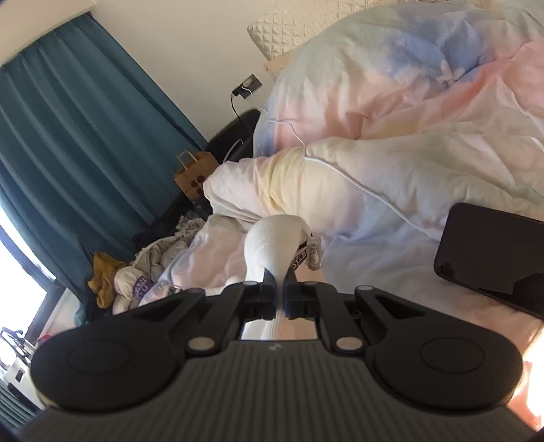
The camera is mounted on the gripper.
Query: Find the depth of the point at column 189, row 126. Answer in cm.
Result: 171.9 cm.
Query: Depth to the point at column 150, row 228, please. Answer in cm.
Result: 137.1 cm.
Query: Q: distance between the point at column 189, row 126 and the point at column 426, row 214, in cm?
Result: 180.4 cm.
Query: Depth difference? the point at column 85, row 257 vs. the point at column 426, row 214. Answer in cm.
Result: 87.8 cm.
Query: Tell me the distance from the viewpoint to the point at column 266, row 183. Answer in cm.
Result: 45.8 cm.
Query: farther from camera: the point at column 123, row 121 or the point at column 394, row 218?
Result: The point at column 123, row 121.
